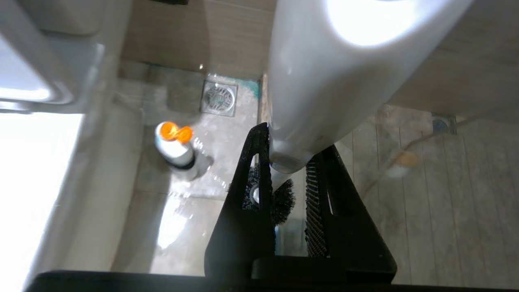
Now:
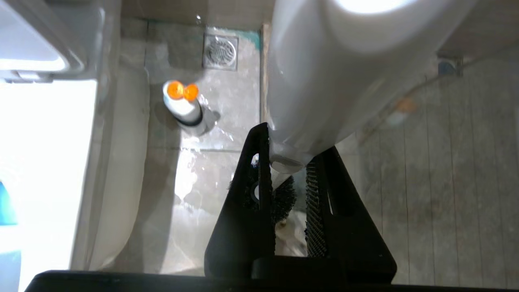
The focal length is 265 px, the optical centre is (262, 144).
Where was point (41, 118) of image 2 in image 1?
[11, 150]
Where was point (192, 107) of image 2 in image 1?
[184, 149]
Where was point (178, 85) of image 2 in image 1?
[172, 126]
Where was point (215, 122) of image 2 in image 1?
[208, 167]
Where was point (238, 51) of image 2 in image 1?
[237, 98]
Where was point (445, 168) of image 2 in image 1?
[448, 227]
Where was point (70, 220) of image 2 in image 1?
[19, 275]
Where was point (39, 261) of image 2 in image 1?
out of view
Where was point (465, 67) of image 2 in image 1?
[459, 126]
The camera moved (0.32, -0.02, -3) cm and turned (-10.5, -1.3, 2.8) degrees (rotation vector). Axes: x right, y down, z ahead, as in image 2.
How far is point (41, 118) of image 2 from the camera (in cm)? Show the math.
Same point in image 1: (11, 150)
Lens distortion: small
Corrected for the turn = (11, 150) rotated by (10.5, 1.3, -2.8) degrees = (20, 114)
Parallax in x = 20 - 41 = -21 px
Pixels from centre = 20 - 262 = -242 px
Depth = (focal length * move right - pixels from centre * move ahead) / parallax = (265 * 0.32 - (-242) * (-3)) / (-21) = (84.8 - 726) / (-21) = -641.2 / (-21) = 30.5 cm
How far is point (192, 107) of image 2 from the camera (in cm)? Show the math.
Same point in image 1: (184, 149)
Lens distortion: small
Corrected for the turn = (184, 149) rotated by (10.5, 1.3, -2.8) degrees = (189, 104)
Parallax in x = 189 - 192 = -3 px, too small to triangulate
Depth by eye ≈ 51.3 cm
